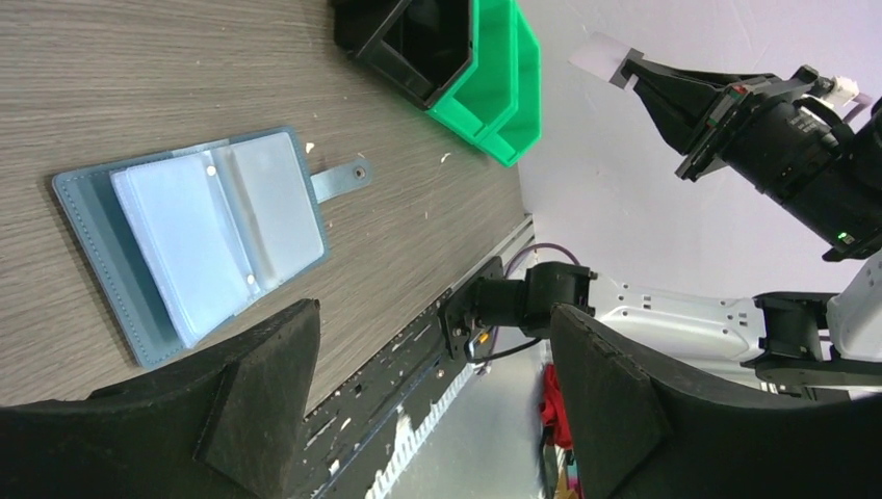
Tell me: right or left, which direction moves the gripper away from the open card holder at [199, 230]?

Right.

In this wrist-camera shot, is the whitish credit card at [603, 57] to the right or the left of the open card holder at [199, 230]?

Right.

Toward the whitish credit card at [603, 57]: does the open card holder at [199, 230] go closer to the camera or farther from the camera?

Farther.

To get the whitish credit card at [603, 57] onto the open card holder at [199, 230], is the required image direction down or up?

Down.

